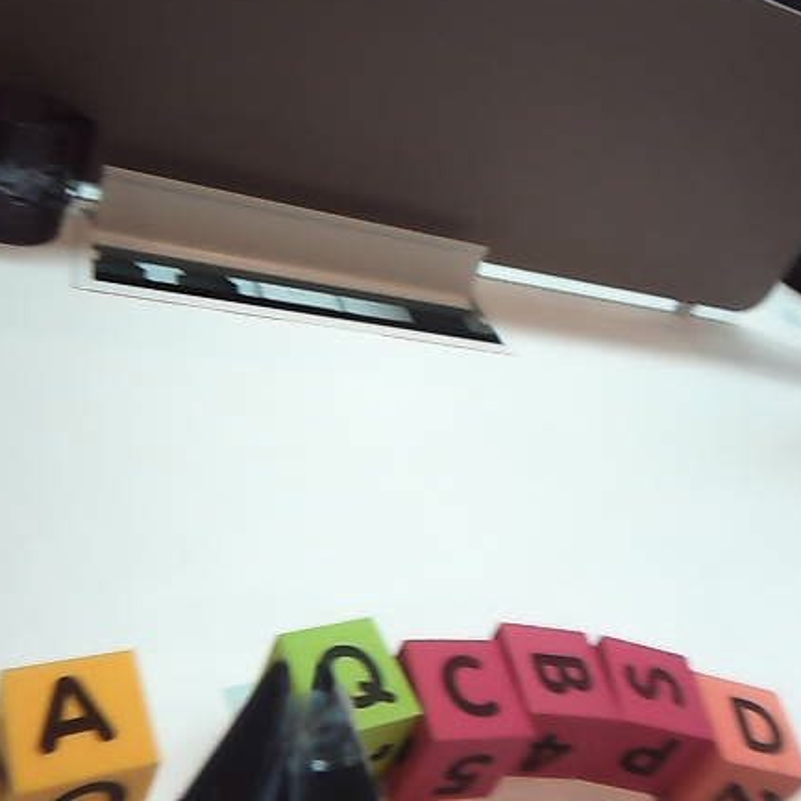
Keeping the gripper fixed, to line up with it the pink-red block at (472, 735) would have to be pushed in this view to the left.
The correct sideways move for the gripper to avoid the lime green block at (387, 709) is to the left.
